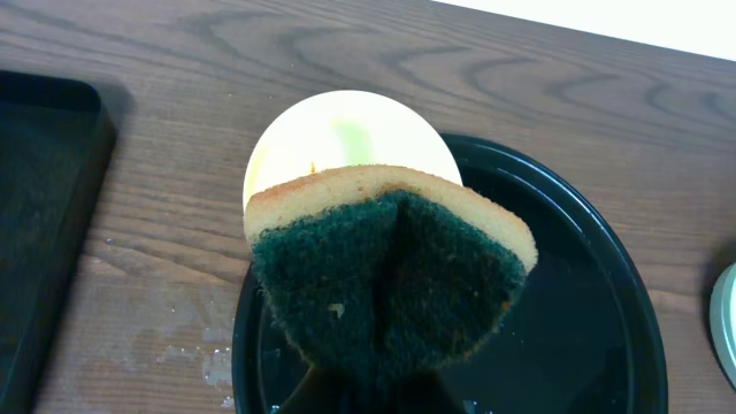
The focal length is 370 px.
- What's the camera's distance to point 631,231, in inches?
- 15.4 in.
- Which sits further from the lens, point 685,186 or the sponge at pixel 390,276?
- Point 685,186.
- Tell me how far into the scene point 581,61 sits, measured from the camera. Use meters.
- 0.463 m.
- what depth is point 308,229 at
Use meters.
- 0.067 m.
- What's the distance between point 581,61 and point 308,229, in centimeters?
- 51.7 cm.
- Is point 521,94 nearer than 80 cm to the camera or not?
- Yes.
